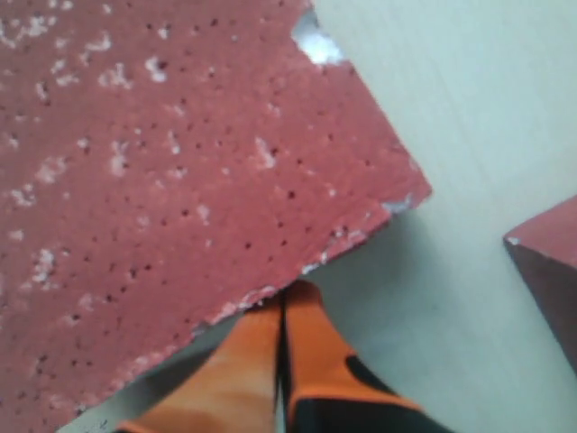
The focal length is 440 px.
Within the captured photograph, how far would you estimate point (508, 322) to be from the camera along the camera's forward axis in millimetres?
152

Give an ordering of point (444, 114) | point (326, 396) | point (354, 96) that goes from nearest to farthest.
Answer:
point (326, 396) < point (354, 96) < point (444, 114)

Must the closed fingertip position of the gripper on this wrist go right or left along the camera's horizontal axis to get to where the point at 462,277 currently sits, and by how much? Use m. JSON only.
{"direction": "right", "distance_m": 0.060}

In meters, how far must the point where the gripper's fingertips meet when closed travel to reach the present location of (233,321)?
0.045

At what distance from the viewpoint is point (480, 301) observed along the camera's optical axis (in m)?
0.152

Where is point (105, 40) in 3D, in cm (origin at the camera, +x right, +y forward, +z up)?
(-4.2, 10.4, 3.6)

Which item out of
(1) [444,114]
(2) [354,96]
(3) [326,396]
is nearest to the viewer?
(3) [326,396]

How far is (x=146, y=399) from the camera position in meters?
0.165

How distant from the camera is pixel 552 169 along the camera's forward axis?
0.148 meters

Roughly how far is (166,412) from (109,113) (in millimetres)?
70

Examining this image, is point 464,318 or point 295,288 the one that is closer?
point 295,288

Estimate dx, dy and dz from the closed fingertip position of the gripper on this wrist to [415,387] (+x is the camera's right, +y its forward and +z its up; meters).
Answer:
(0.045, 0.036, -0.034)

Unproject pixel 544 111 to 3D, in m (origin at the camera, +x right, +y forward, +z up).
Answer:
(0.084, 0.147, 0.028)

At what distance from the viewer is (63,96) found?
0.346 ft

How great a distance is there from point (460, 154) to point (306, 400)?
10.9cm

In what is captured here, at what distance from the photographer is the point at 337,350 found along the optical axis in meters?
0.083

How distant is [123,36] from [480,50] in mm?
111

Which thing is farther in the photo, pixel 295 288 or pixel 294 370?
pixel 295 288

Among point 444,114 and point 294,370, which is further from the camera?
point 444,114

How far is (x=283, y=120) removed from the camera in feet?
0.330

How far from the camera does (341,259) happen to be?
0.509 ft

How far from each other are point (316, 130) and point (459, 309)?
9.2 centimetres

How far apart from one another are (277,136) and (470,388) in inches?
4.56

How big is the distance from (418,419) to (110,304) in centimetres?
7.5

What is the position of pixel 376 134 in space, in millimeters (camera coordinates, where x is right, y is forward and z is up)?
(20, 98, 14)

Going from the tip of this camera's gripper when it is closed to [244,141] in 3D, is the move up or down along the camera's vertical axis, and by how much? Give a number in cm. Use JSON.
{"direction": "up", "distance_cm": 4.5}

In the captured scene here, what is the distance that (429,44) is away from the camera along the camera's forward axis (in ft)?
0.487
